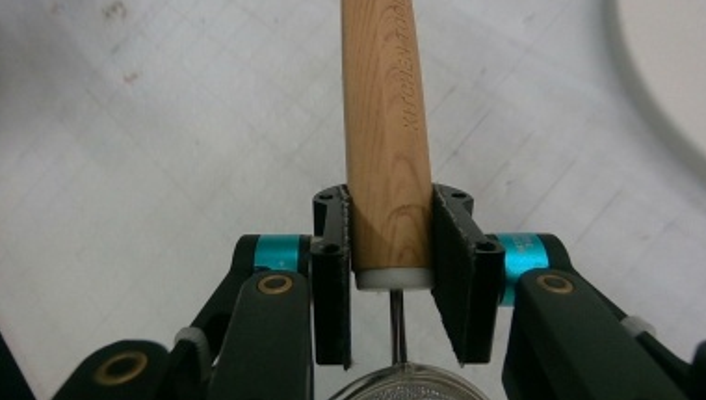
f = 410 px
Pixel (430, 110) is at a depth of 181 mm.
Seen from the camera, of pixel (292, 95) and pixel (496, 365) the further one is pixel (292, 95).
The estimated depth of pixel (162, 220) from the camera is 202 mm.
